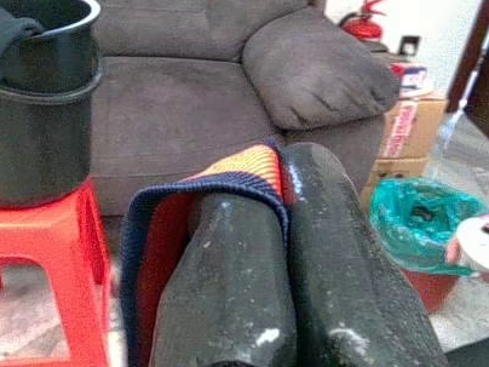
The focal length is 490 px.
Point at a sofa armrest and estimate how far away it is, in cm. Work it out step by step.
Location: (315, 78)
Edges: (264, 101), (364, 47)
Apparent size = sqrt((364 - 264)**2 + (101 - 47)**2) = 114 px
Real size ~ 26.2 cm
Depth = focal length * real size / apparent size = 490 * 26.2 / 114 = 112.6 cm
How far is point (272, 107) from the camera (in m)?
1.107
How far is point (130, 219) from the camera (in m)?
0.084
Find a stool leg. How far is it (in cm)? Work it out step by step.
Location: (69, 279)
Edges: (64, 333), (102, 322)
Apparent size = sqrt((102 - 64)**2 + (333 - 322)**2) = 40 px
Real size ~ 6.9 cm
Depth = focal length * real size / apparent size = 490 * 6.9 / 40 = 84.5 cm
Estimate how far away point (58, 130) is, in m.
0.720
